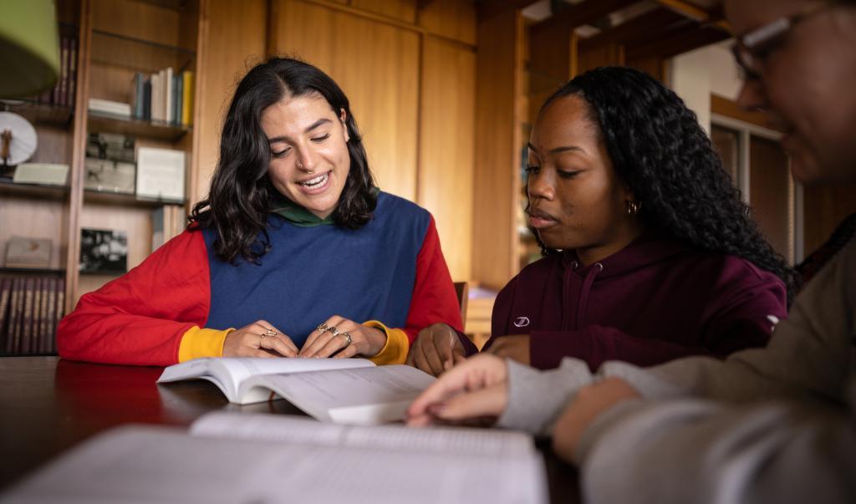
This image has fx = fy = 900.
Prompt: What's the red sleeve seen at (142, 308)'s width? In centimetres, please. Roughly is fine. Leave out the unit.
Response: 17

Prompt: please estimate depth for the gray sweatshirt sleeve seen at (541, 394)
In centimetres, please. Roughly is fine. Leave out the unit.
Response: 84

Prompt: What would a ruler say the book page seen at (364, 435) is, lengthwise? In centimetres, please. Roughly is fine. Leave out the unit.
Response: 29

